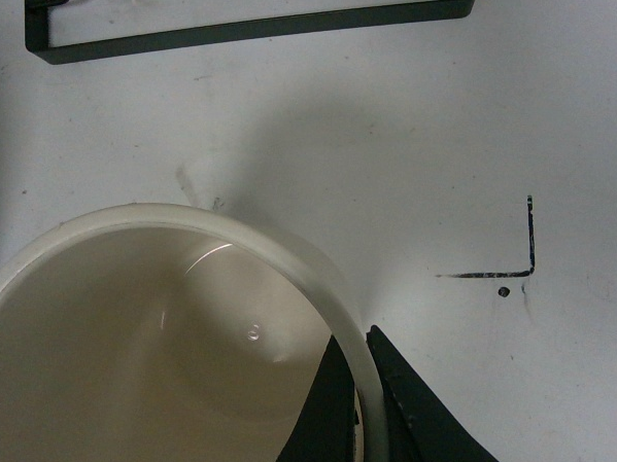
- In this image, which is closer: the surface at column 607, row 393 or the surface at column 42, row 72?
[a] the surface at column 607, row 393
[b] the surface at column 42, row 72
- [a]
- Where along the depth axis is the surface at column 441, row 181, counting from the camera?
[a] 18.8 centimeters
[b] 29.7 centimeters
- [a]
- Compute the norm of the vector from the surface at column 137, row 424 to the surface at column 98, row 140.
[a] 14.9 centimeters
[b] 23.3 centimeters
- [a]
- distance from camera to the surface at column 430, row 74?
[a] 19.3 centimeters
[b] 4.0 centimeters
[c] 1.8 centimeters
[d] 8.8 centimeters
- [a]
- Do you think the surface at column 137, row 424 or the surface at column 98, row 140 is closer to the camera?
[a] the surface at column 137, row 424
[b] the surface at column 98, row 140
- [a]
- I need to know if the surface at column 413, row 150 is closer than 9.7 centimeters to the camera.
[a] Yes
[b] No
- [b]
